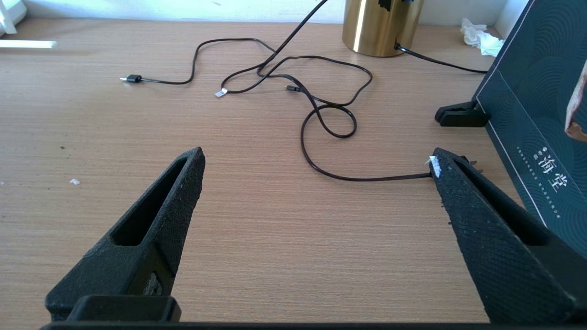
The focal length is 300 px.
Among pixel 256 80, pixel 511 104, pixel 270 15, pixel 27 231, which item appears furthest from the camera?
pixel 270 15

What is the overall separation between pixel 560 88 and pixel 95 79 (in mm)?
578

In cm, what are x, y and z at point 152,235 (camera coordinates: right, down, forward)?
(-3.5, 1.8, 7.5)

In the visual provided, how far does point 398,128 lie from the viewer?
38.7cm

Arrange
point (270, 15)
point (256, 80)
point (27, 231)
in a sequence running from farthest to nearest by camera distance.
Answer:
1. point (270, 15)
2. point (256, 80)
3. point (27, 231)

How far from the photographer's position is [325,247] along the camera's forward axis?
0.937ft

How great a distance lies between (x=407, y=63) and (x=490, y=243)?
0.454 meters

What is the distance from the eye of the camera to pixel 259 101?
0.418 meters

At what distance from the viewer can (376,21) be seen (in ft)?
1.458

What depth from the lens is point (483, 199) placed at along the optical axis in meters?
0.088

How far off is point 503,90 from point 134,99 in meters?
0.481

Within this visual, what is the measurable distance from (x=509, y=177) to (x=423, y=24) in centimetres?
34.4

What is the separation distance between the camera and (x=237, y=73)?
0.455 meters

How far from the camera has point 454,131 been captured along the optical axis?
386mm

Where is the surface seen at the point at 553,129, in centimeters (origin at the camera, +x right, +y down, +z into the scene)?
(25.1, -3.5, 28.4)

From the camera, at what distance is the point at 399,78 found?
1.483 feet

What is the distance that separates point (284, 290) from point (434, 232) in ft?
0.518

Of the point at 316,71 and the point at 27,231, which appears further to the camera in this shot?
the point at 316,71

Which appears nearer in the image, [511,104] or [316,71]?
[511,104]

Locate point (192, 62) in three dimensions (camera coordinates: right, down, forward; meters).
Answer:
(-0.161, -0.165, 0.479)

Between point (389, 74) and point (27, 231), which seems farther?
point (389, 74)

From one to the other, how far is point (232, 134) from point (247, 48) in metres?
0.202

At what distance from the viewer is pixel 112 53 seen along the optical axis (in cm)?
49.6
